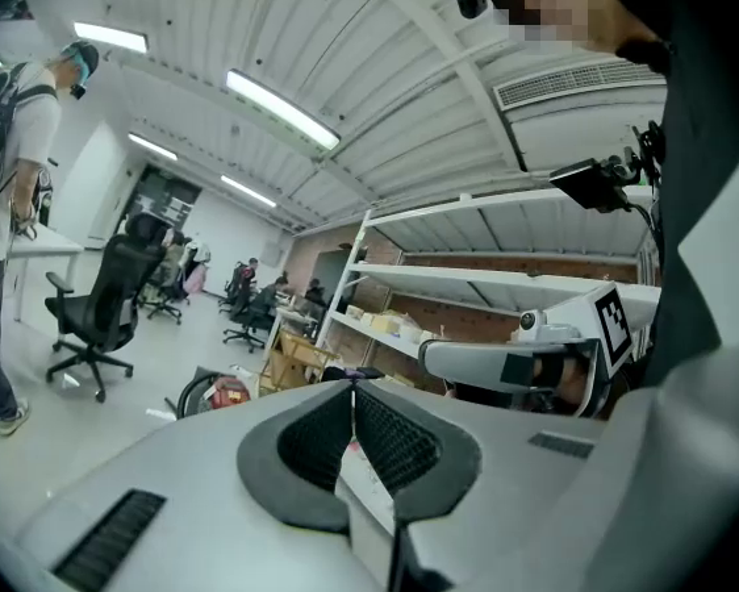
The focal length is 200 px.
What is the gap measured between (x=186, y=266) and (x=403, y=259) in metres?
2.86

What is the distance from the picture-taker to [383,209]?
2.89 meters

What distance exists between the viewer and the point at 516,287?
0.85m

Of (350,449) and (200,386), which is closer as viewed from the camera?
(200,386)

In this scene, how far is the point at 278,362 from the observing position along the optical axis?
1622 mm

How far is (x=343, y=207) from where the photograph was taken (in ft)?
12.72

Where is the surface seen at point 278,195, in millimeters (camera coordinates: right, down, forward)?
(-2095, -2328, 3967)

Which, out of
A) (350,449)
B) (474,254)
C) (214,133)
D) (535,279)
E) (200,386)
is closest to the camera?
(535,279)

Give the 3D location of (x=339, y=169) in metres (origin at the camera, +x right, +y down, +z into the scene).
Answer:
(-0.412, -1.862, 2.559)

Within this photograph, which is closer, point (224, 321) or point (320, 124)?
point (320, 124)

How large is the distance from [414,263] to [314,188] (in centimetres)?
272.1

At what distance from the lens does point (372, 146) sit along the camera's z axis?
2.06m

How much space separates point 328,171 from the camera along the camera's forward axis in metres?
2.46

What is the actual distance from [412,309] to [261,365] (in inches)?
81.60

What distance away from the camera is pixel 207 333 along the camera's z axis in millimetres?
2429

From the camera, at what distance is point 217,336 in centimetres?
253.0

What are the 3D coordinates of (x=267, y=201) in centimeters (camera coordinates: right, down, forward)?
(-219.8, -204.1, 370.3)

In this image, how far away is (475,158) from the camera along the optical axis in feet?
5.63

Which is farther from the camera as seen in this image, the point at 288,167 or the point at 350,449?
the point at 288,167

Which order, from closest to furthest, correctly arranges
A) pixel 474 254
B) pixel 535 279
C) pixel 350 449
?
1. pixel 535 279
2. pixel 350 449
3. pixel 474 254

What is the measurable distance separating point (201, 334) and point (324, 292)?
1.94 metres

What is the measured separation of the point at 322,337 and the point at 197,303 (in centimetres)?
378.7

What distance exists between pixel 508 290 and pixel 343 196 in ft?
11.01
